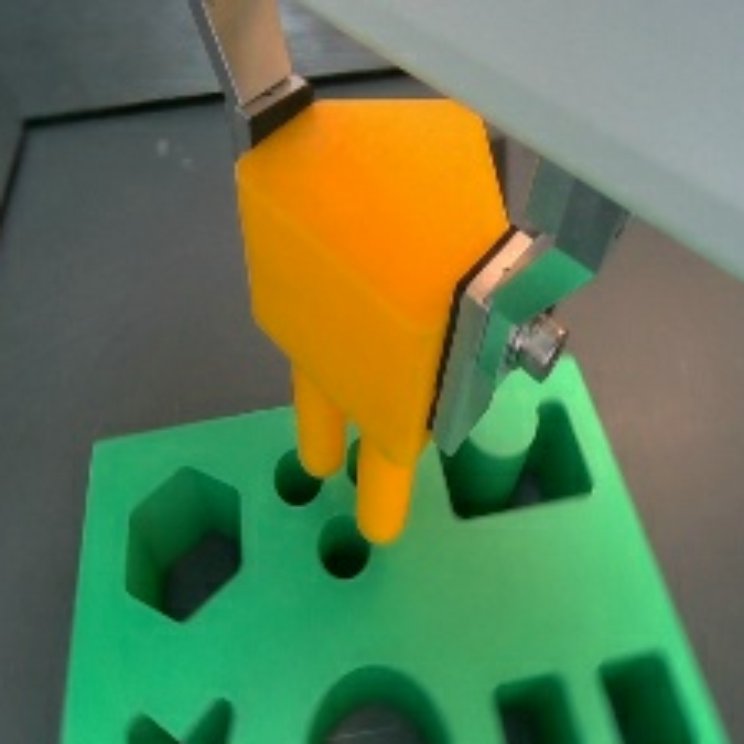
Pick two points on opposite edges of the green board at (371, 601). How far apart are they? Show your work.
Actual span: about 23.1 cm
Edges: (77, 601), (669, 601)
Span in the image = 669 - 77 = 592 px
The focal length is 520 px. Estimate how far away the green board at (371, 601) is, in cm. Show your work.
Distance = focal length * actual span / span in the image = 520 * 23.1 / 592 = 20.3 cm
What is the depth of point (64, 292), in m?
0.353
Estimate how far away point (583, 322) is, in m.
0.319
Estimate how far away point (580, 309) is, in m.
0.324
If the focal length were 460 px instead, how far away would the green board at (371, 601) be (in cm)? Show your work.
Distance = focal length * actual span / span in the image = 460 * 23.1 / 592 = 17.9 cm
